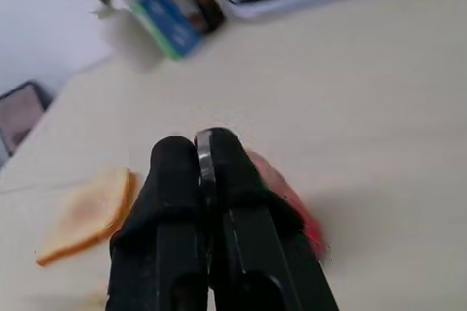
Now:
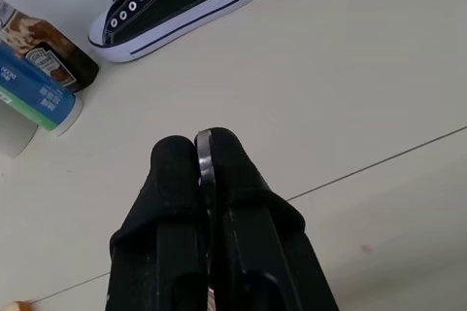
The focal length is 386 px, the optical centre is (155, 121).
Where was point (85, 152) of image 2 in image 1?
[199, 83]
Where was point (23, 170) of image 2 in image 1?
[145, 87]
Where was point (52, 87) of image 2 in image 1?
[186, 27]
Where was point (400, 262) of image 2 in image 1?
[395, 195]
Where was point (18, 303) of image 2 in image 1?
[127, 169]
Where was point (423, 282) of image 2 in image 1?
[404, 207]
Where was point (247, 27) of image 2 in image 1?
[362, 14]
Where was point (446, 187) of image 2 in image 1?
[450, 158]
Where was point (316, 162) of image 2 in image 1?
[369, 125]
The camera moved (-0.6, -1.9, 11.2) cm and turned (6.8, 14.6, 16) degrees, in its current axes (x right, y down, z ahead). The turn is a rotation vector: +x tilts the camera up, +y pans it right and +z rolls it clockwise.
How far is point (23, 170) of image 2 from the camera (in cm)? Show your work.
Same point in image 1: (145, 87)
Lens distortion: small
Corrected for the turn = (145, 87) rotated by (-6.8, -14.6, -16) degrees = (42, 150)
Shift in y = 150 - 170 = -20 px
Pixels from centre = 150 - 121 = 29 px
Depth = (focal length · move down - pixels from centre · move ahead) / shift = (386 · (-1.9) - 29 · 11.2) / (-20) = (-733.4 - 324.8) / (-20) = -1058.2 / (-20) = 52.9 cm
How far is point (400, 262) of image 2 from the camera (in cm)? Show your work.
Same point in image 1: (395, 195)
Lens distortion: small
Corrected for the turn = (395, 195) rotated by (-6.8, -14.6, -16) degrees = (294, 181)
Shift in x = 294 - 400 = -106 px
Pixels from centre = 294 - 155 = 139 px
Depth = (focal length · move right - pixels from centre · move ahead) / shift = (386 · (-0.6) - 139 · 11.2) / (-106) = (-231.6 - 1556.8) / (-106) = -1788.4 / (-106) = 16.9 cm
